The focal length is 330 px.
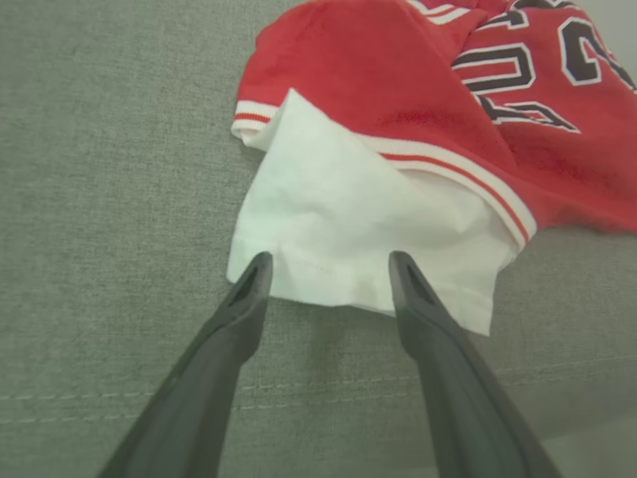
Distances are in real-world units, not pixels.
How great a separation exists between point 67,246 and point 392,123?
15.1cm

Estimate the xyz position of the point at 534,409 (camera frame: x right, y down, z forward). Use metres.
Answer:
(0.119, 0.095, 0.167)

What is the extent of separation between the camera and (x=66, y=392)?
0.108 metres

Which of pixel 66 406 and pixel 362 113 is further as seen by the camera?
pixel 362 113

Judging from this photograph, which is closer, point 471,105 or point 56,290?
point 56,290

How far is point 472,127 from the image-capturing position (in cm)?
16.5

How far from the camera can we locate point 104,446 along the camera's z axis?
0.108m

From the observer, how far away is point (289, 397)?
0.421ft

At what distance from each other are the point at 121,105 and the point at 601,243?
0.949 ft

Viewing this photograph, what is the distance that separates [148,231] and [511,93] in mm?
211

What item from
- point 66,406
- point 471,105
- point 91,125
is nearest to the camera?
point 66,406

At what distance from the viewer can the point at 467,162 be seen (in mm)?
157

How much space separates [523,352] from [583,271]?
7.5cm

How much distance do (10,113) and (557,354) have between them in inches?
11.34

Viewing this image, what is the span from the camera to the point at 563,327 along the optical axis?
0.179 meters

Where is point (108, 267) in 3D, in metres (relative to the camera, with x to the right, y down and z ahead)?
(-0.079, 0.011, 0.121)

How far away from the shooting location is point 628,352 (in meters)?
0.193

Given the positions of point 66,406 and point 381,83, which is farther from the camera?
point 381,83

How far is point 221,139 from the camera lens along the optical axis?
15.1 centimetres

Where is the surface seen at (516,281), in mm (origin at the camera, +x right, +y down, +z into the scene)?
(112, 24, 177)

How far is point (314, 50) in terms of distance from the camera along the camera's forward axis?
0.157 metres

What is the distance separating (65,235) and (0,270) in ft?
0.077

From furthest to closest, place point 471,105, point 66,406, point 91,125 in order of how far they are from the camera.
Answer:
1. point 471,105
2. point 91,125
3. point 66,406
